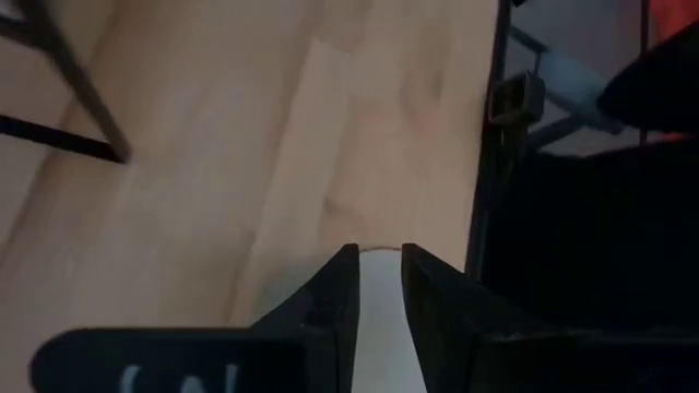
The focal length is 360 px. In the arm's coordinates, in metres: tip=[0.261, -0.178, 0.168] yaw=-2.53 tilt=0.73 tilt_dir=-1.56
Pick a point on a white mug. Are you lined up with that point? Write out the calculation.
White mug: pixel (378, 295)
Where the gripper would land if it went straight down: (263, 275)
Offset right in the picture ≈ 0.026 m
Offset up in the picture ≈ -0.011 m
Picture right, in the arm's axes = (cos(yaw), sin(yaw)) = (cos(-2.53), sin(-2.53)) = (-0.819, -0.574)
Picture up, in the arm's axes = (-sin(yaw), cos(yaw)) = (0.574, -0.819)
Move = offset right · picture right + offset up · picture up = 0.026 · (-0.819, -0.574) + (-0.011) · (0.574, -0.819) = (-0.028, -0.006) m
Target = tip + move = (0.261, -0.178) + (-0.028, -0.006) = (0.233, -0.184) m
Distance to move = √((-0.028)² + (-0.006)²) = 0.029 m
Lined up (within 0.02 m)? 0.029 ≥ 0.02, so no
